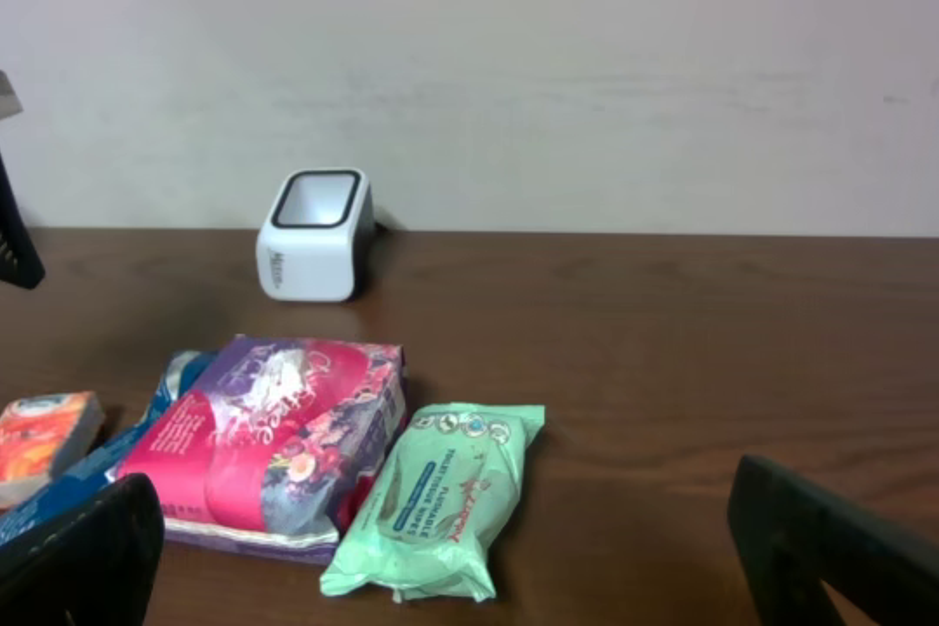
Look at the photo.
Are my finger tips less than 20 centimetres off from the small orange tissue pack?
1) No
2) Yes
1
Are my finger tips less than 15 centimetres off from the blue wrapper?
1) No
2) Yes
1
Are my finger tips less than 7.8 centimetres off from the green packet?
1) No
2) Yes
1
